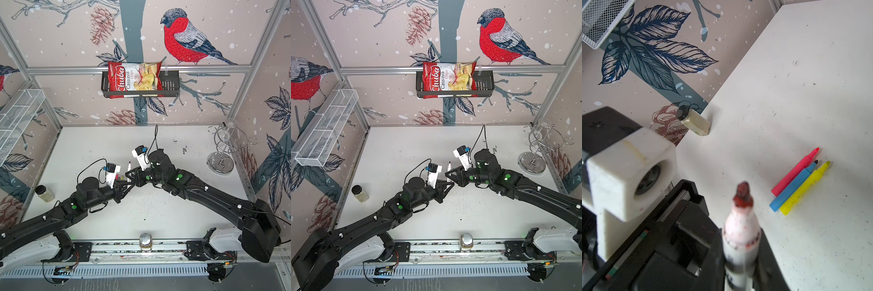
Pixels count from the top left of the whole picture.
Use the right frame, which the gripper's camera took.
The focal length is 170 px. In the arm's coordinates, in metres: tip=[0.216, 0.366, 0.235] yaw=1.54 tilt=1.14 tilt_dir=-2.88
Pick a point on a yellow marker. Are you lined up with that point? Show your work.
Yellow marker: at (804, 189)
Spot straight below the gripper: (815, 250)
Error right in the image ≈ 0.005 m, after correcting for the viewing angle (in raw pixels, the point is left of the landing spot)
Error up in the image ≈ 0.086 m
Image right, in the arm's axes = (cos(yaw), sin(yaw)) = (cos(1.54), sin(1.54)) = (0.031, 1.000)
Image up, in the arm's axes = (-sin(yaw), cos(yaw)) = (-1.000, 0.031)
Move = error right × image right + error up × image up = 0.005 × (0.031, 1.000) + 0.086 × (-1.000, 0.031) = (-0.086, 0.008) m
New position = tip + move = (0.216, 0.366) + (-0.086, 0.008) = (0.130, 0.374) m
Length of the move = √((-0.086)² + 0.008²) = 0.086 m
Lined up (within 0.02 m)? 0.086 ≥ 0.02, so no
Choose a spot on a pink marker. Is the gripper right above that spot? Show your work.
Pink marker: at (794, 172)
Spot straight below the gripper: (815, 250)
Error right in the image ≈ -0.008 m
Error up in the image ≈ 0.118 m
Image right, in the arm's axes = (cos(yaw), sin(yaw)) = (cos(1.54), sin(1.54)) = (0.031, 1.000)
Image up, in the arm's axes = (-sin(yaw), cos(yaw)) = (-1.000, 0.031)
Move = error right × image right + error up × image up = -0.008 × (0.031, 1.000) + 0.118 × (-1.000, 0.031) = (-0.118, -0.004) m
New position = tip + move = (0.216, 0.366) + (-0.118, -0.004) = (0.098, 0.362) m
Length of the move = √((-0.118)² + (-0.004)²) = 0.118 m
Lined up (within 0.02 m)? 0.118 ≥ 0.02, so no
